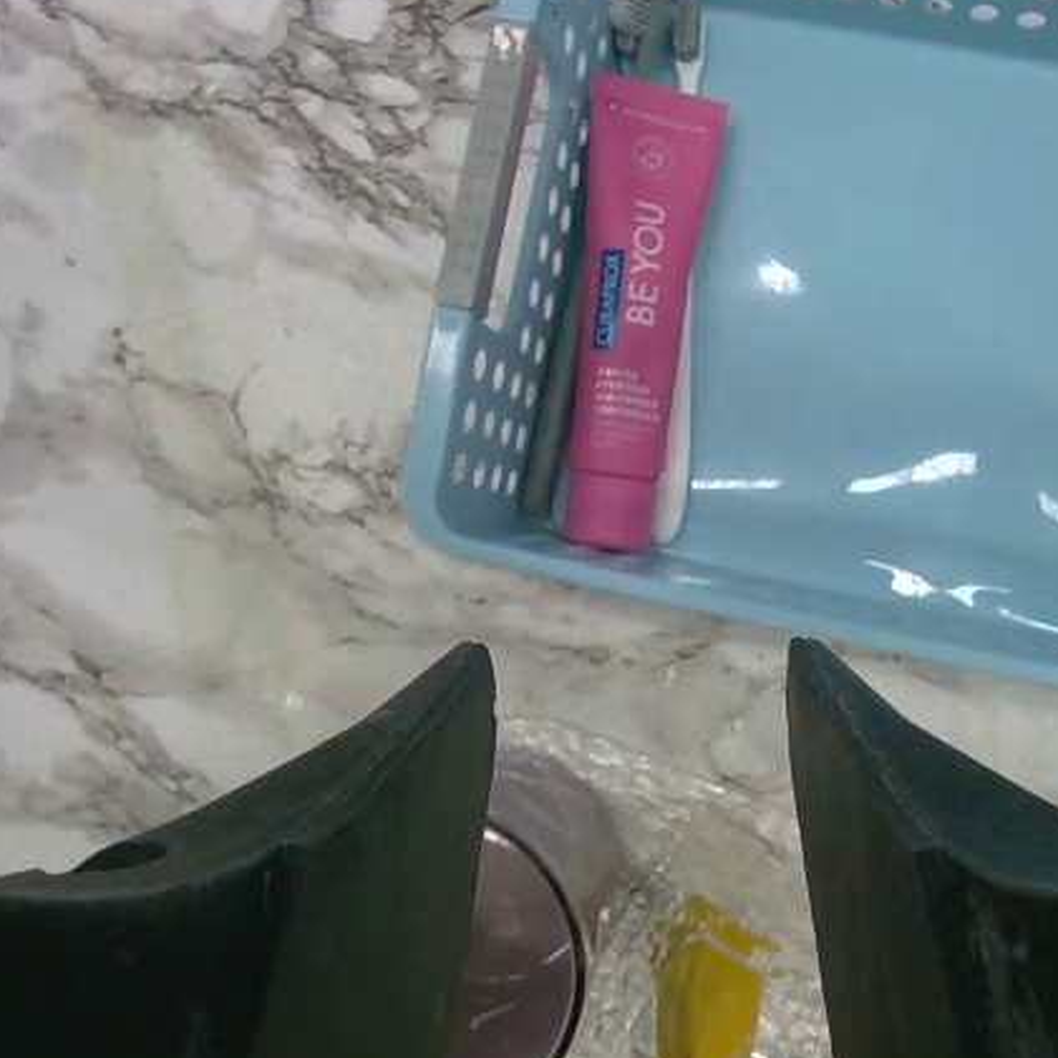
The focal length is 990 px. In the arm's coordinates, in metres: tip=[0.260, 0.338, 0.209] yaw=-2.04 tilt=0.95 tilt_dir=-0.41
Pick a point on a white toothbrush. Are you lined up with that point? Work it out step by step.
White toothbrush: pixel (688, 31)
Spot straight below the gripper: (715, 634)
Gap right in the picture ~ -0.003 m
Gap up in the picture ~ 0.200 m
Picture right, in the arm's axes = (cos(yaw), sin(yaw)) = (cos(-2.04), sin(-2.04)) = (-0.452, -0.892)
Picture up, in the arm's axes = (-sin(yaw), cos(yaw)) = (0.892, -0.452)
Move = gap right * picture right + gap up * picture up = -0.003 * (-0.452, -0.892) + 0.200 * (0.892, -0.452) = (0.180, -0.088) m
Target = tip + move = (0.260, 0.338) + (0.180, -0.088) = (0.440, 0.250) m
Length of the move = sqrt(0.180**2 + (-0.088)**2) = 0.200 m
Lined up (within 0.02 m)? 0.200 >= 0.02, so no
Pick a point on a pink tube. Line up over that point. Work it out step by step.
Pink tube: pixel (656, 137)
Spot straight below the gripper: (715, 634)
Gap right in the picture ~ -0.013 m
Gap up in the picture ~ 0.160 m
Picture right, in the arm's axes = (cos(yaw), sin(yaw)) = (cos(-2.04), sin(-2.04)) = (-0.452, -0.892)
Picture up, in the arm's axes = (-sin(yaw), cos(yaw)) = (0.892, -0.452)
Move = gap right * picture right + gap up * picture up = -0.013 * (-0.452, -0.892) + 0.160 * (0.892, -0.452) = (0.149, -0.061) m
Target = tip + move = (0.260, 0.338) + (0.149, -0.061) = (0.409, 0.277) m
Length of the move = sqrt(0.149**2 + (-0.061)**2) = 0.161 m
Lined up before moving (within 0.02 m)? 0.161 >= 0.02, so no
